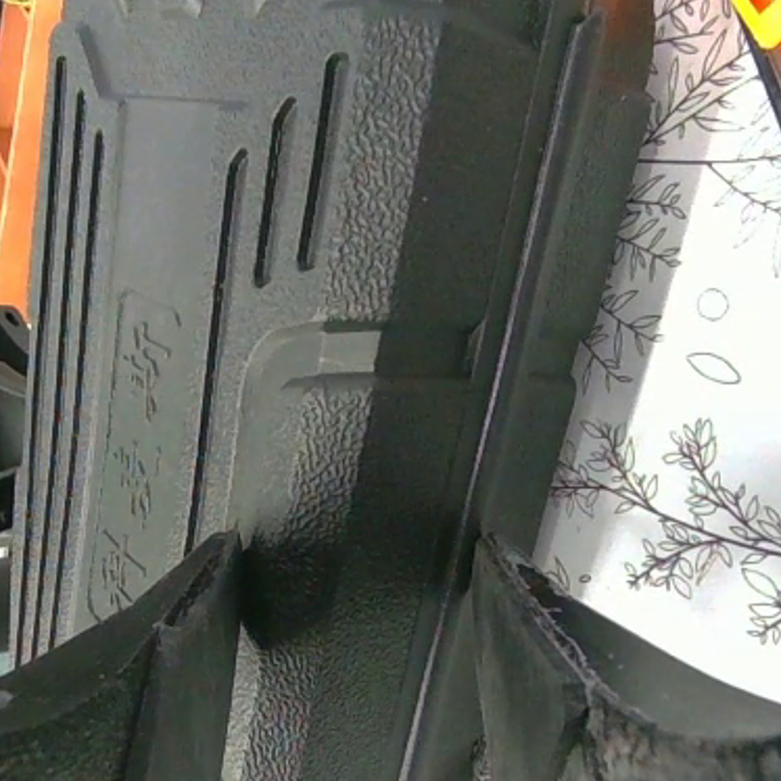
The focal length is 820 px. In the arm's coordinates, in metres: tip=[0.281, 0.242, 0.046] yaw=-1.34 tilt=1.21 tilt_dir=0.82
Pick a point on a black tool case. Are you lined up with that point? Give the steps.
Black tool case: at (341, 157)
Spot straight below the gripper: (551, 535)
Error right in the image ≈ 0.028 m (measured parallel to the ground, though from here the point appears left of the landing spot)
Error up in the image ≈ 0.059 m
Image right, in the arm's axes = (cos(yaw), sin(yaw)) = (cos(-1.34), sin(-1.34)) = (0.229, -0.973)
Image up, in the arm's axes = (-sin(yaw), cos(yaw)) = (0.973, 0.229)
Move = error right · image right + error up · image up = 0.028 · (0.229, -0.973) + 0.059 · (0.973, 0.229) = (0.064, -0.014) m
New position = tip + move = (0.281, 0.242) + (0.064, -0.014) = (0.345, 0.228) m
Distance to move = √(0.064² + (-0.014)²) = 0.066 m
Lined up (within 0.02 m)? 0.066 ≥ 0.02, so no
